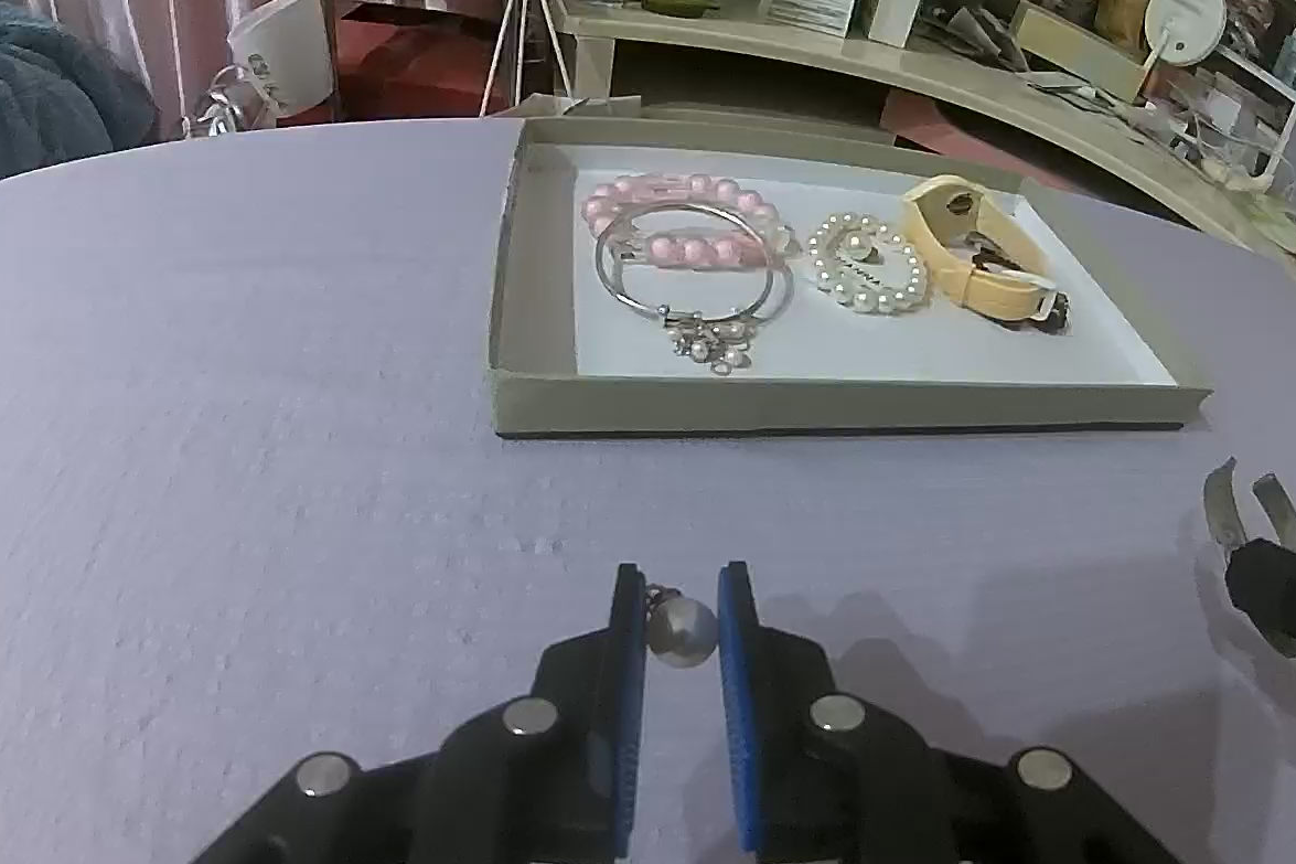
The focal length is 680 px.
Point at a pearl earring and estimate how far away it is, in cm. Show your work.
Position in the image: (682, 632)
Opposite edges: (681, 668), (683, 594)
Size in the image = √((683 - 681)² + (668 - 594)²) = 74 px
True size ≈ 1.4 cm
Distance from the camera = focal length · true size / size in the image = 680 · 1.4 / 74 = 12.9 cm
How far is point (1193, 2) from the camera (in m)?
0.645
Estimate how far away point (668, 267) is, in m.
0.273
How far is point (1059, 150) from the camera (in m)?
0.679
